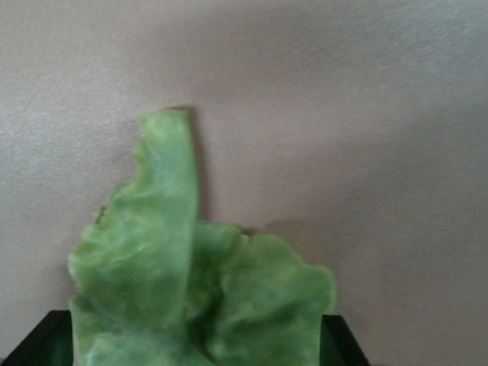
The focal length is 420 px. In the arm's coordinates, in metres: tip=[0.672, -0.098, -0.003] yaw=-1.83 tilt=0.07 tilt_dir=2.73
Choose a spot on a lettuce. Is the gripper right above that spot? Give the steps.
Lettuce: at (197, 313)
Where the gripper would land: (196, 335)
Offset right in the image ≈ 0.001 m
Offset up in the image ≈ 0.012 m
Image right, in the arm's axes = (cos(yaw), sin(yaw)) = (cos(-1.83), sin(-1.83)) = (-0.256, -0.967)
Image up, in the arm's axes = (-sin(yaw), cos(yaw)) = (0.967, -0.256)
Move = offset right × image right + offset up × image up = 0.001 × (-0.256, -0.967) + 0.012 × (0.967, -0.256) = (0.011, -0.004) m
New position = tip + move = (0.672, -0.098) + (0.011, -0.004) = (0.683, -0.102) m
Length of the move = √(0.011² + (-0.004)²) = 0.012 m
Lined up (within 0.02 m)? 0.012 < 0.02, so yes
